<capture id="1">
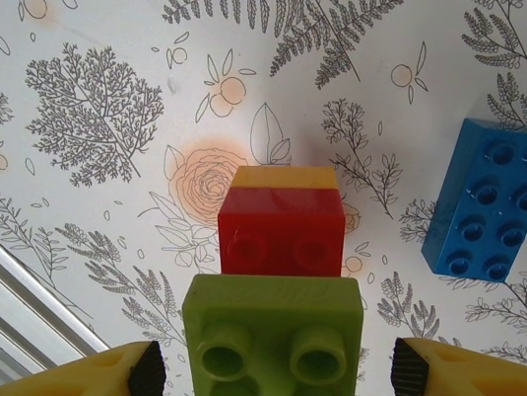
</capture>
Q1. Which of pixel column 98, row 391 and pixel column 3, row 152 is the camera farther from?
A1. pixel column 3, row 152

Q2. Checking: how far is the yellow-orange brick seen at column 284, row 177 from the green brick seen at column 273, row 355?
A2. around 2.3 inches

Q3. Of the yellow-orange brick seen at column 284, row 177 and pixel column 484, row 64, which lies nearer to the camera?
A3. the yellow-orange brick seen at column 284, row 177

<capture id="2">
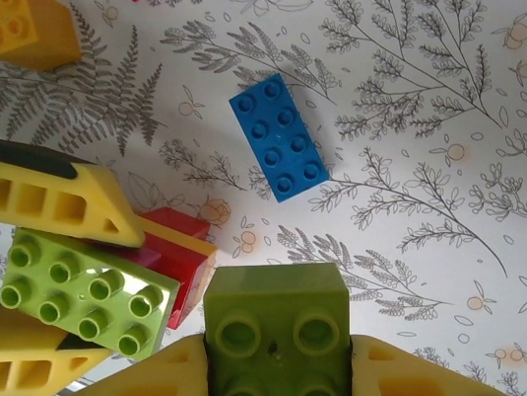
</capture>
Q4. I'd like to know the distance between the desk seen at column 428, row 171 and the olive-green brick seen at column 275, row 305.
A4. around 6.7 inches

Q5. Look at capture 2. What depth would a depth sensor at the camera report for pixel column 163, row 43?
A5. around 9.3 inches

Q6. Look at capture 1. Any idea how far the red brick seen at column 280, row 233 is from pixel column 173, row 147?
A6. around 3.6 inches

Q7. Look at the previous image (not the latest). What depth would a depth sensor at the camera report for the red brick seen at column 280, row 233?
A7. around 3.7 inches

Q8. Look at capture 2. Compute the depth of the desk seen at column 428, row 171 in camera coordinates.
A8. around 8.6 inches

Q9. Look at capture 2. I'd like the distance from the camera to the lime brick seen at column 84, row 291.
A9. around 5.5 inches

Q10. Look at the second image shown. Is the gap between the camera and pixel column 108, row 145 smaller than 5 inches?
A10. no

